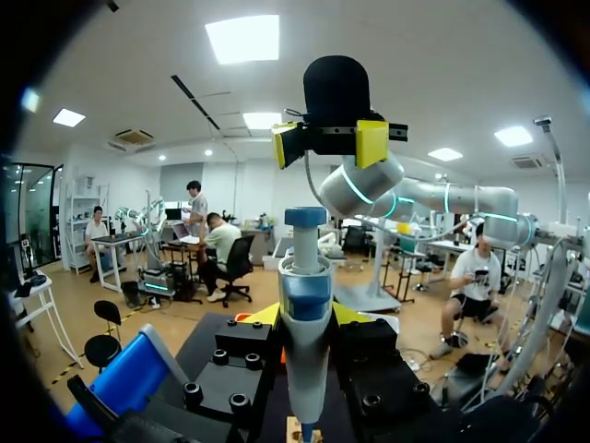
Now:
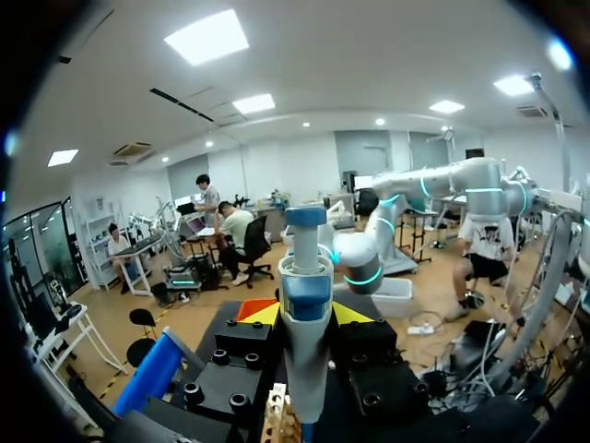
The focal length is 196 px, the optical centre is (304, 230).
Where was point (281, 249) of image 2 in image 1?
[261, 273]
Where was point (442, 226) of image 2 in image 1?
[426, 269]
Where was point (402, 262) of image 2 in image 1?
[386, 301]
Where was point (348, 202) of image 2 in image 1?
[336, 236]
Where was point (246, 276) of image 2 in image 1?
[223, 294]
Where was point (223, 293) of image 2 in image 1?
[196, 306]
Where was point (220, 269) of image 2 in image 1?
[196, 283]
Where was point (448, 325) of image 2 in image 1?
[434, 362]
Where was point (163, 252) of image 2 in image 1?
[140, 252]
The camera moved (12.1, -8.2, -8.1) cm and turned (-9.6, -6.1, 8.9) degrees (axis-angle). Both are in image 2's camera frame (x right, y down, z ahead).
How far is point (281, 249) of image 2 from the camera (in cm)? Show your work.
Match in image 1: (261, 273)
Lens distortion: small
With the camera's turn undone = (261, 273) rotated by (9.6, 6.1, -8.9) degrees = (288, 243)
Disparity in x = 288 − 281 = 7 px, too small to triangulate
Depth by eye ≈ 370.8 cm
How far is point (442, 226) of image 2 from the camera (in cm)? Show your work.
Match in image 1: (426, 269)
Lens distortion: too large to triangulate
Depth by eye ≈ 291.7 cm
